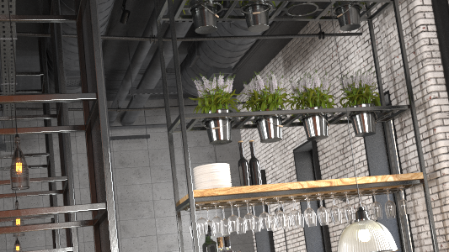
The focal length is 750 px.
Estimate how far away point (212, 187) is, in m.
6.767
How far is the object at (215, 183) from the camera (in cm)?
679.5
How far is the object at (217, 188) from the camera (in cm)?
678.5
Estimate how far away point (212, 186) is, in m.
6.773
